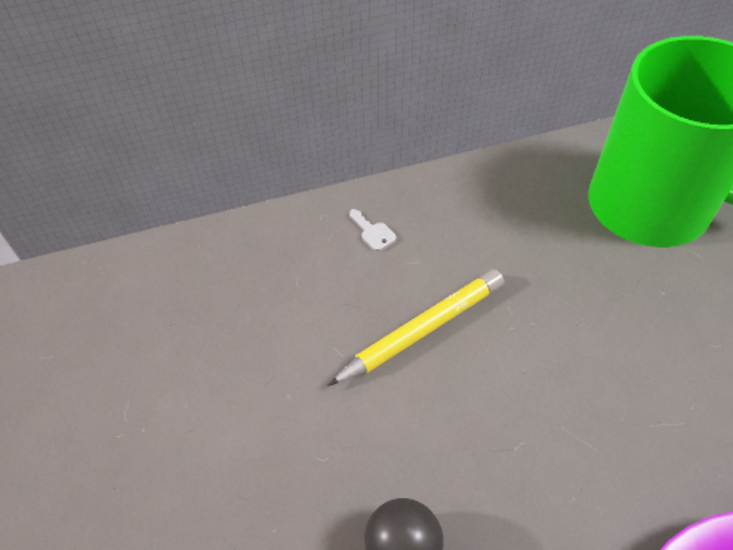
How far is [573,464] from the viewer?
15.19 inches

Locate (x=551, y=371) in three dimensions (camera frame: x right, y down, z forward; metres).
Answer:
(0.112, 0.059, 0.420)

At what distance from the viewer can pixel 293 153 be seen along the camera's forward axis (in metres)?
0.910

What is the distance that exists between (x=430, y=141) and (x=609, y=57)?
0.262m

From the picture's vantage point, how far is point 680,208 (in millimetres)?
442

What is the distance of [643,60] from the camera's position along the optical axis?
432 mm

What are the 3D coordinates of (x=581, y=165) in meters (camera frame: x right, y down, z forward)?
(0.160, -0.081, 0.521)

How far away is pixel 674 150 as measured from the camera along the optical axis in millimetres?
409

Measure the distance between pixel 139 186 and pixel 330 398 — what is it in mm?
567

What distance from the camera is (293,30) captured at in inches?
30.21

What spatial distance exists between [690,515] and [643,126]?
21.9 cm

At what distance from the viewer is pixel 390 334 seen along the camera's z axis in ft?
1.393

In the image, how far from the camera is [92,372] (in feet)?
1.393

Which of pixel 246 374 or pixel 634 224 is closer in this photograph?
pixel 246 374

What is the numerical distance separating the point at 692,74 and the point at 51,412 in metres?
0.458

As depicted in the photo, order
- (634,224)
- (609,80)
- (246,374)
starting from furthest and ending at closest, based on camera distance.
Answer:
(609,80) → (634,224) → (246,374)

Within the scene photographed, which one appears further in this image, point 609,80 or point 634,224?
point 609,80
